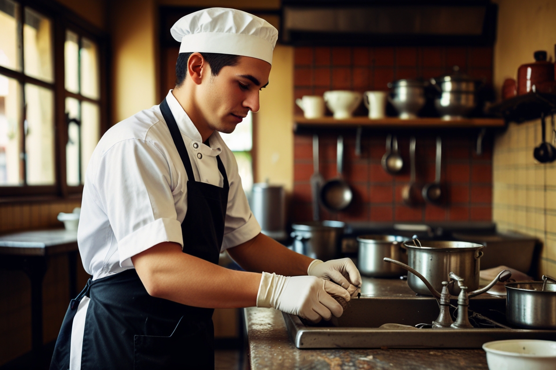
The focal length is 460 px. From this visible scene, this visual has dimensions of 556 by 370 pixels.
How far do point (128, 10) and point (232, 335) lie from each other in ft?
8.46

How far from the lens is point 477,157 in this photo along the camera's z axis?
3.46 m

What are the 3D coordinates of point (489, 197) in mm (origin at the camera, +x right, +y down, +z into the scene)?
(1584, 97, 3455)

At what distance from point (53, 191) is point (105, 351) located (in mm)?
2315

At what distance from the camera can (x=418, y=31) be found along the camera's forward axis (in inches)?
130

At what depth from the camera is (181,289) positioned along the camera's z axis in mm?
1014

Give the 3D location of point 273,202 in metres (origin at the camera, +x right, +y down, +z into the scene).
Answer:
(-0.03, 0.13, 3.32)

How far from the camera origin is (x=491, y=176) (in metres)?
3.45

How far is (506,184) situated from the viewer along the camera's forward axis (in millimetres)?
3125

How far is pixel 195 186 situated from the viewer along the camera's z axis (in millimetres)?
1222

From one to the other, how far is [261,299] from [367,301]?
42 centimetres

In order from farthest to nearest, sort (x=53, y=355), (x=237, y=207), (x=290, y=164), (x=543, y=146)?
(x=290, y=164), (x=543, y=146), (x=237, y=207), (x=53, y=355)

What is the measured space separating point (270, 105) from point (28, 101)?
168 cm

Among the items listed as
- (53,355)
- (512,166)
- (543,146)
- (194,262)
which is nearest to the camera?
(194,262)

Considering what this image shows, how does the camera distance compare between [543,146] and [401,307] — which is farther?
[543,146]

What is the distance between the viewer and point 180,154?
1.22 m

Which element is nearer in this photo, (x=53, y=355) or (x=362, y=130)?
(x=53, y=355)

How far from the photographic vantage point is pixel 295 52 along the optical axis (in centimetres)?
347

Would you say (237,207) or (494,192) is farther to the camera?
(494,192)

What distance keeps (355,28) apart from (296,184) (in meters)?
1.22

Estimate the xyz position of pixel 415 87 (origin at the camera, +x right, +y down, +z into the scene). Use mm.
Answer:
(922, -653, 3104)

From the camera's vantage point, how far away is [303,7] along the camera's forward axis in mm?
3322

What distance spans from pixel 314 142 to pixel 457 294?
2.22 m
